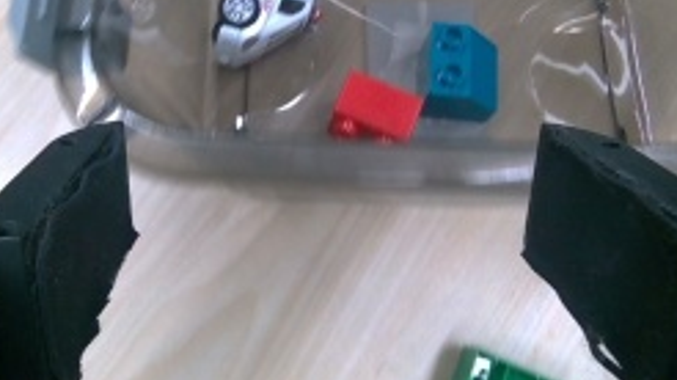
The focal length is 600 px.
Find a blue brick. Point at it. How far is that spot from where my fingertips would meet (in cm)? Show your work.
Where the fingertips would meet: at (328, 172), depth ≈ 11.4 cm
Blue brick: at (458, 56), depth ≈ 24.3 cm
Forward = object depth - fingertip depth = 24.3 - 11.4 = 12.9 cm
Right of the fingertips ≈ 6.4 cm
Down from the fingertips ≈ -3.9 cm
Total distance = sqrt(forward^2 + right^2 + down^2) = sqrt(12.9^2 + 6.4^2 + (-3.9)^2) = 14.9 cm
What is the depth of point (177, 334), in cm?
24.7
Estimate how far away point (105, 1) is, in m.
0.152
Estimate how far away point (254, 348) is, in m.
0.245
